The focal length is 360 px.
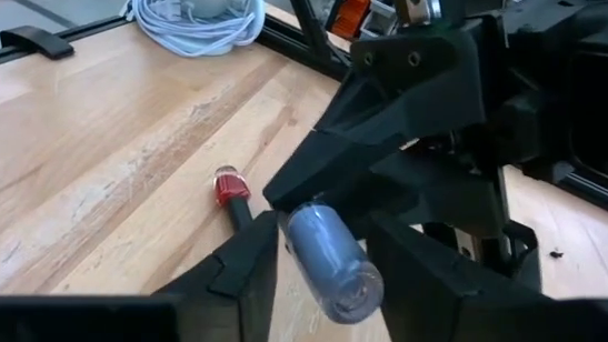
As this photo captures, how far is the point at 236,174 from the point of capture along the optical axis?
0.27m

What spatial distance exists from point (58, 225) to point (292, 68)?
34.9 cm

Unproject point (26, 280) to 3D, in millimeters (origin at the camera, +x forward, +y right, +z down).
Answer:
(178, -144, 57)

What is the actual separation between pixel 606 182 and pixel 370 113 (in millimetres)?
555

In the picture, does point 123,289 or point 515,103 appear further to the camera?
point 123,289

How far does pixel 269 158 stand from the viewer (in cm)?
32.4

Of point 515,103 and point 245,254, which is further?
point 515,103

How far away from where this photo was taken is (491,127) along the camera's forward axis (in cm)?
13.3

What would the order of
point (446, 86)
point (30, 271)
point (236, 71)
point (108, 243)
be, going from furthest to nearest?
point (236, 71) > point (108, 243) > point (30, 271) > point (446, 86)

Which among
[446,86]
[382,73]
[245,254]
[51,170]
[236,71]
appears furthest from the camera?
[236,71]

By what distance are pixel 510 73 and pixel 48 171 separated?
264 millimetres

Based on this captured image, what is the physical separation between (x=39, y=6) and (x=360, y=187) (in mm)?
2472

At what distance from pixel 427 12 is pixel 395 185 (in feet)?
0.20

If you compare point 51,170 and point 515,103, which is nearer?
point 515,103

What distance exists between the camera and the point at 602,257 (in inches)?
16.11

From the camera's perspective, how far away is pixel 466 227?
0.14 meters

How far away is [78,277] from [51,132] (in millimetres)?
124

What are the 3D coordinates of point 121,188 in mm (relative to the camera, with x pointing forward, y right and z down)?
(242, -126, 12)

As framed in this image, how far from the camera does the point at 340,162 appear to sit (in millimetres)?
118

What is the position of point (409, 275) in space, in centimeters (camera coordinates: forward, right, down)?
(7.8, 2.2, 2.2)

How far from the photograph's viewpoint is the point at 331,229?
99 mm

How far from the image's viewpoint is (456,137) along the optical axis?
0.470ft

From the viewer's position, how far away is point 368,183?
0.13 meters
